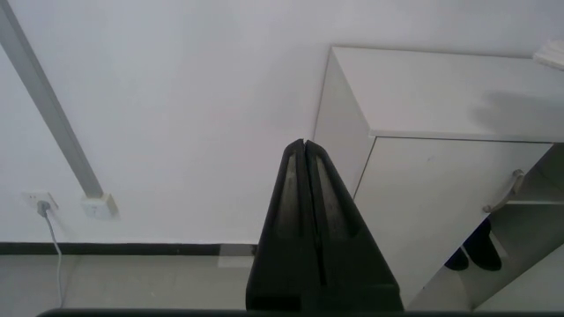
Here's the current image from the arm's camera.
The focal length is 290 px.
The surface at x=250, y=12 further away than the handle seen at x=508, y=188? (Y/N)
Y

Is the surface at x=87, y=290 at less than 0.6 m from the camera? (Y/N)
N

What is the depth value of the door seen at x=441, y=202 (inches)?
19.3 in

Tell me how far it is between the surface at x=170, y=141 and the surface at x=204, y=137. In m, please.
0.092 m

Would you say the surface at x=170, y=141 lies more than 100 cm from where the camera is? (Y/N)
N

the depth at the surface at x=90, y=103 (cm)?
67.3 cm

